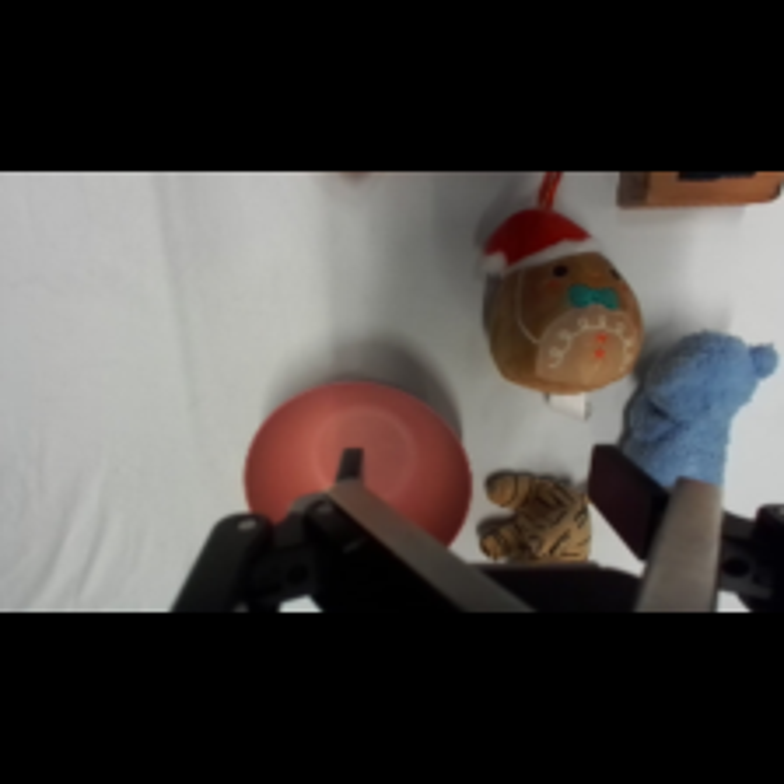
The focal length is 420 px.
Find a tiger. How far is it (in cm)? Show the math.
Location: (540, 512)
Edges: (484, 518), (589, 518)
Span in the image = 589 − 484 = 105 px
Physical span ≈ 9.4 cm
Depth = focal length × physical span ÷ span in the image = 420 × 9.4 ÷ 105 = 37.6 cm
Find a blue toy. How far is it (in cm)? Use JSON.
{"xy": [694, 411], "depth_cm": 30.3}
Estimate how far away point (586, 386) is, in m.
0.283
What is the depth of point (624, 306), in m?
0.272
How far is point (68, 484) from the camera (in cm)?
40.1
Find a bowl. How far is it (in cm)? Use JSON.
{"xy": [386, 442], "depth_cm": 37.4}
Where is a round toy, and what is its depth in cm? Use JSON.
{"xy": [561, 316], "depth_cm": 26.5}
